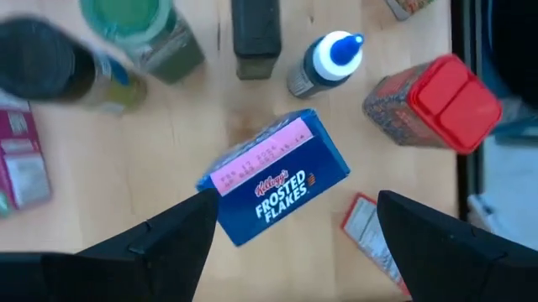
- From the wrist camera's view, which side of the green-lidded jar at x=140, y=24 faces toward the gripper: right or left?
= right
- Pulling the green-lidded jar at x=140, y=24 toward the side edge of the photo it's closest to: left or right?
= left
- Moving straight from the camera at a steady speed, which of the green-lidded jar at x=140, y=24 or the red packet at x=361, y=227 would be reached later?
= the red packet
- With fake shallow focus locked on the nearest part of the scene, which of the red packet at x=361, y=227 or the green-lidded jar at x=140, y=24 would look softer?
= the red packet
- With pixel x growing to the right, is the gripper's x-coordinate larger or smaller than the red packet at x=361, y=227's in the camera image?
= smaller
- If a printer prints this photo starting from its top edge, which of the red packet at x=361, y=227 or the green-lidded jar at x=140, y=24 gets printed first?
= the green-lidded jar
